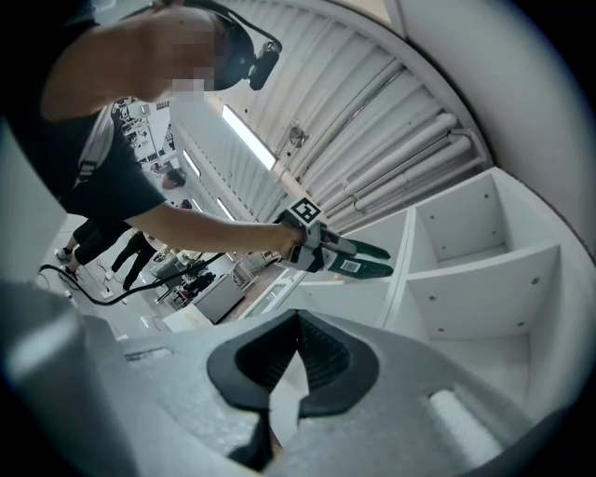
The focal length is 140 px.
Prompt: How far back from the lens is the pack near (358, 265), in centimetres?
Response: 31 cm

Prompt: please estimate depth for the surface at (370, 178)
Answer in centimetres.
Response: 96 cm

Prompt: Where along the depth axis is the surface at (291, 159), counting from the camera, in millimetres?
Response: 1775 mm

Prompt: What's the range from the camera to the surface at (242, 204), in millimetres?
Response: 3635 mm

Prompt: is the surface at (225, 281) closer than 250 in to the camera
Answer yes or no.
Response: yes

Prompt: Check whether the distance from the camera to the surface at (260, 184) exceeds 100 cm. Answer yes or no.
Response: yes

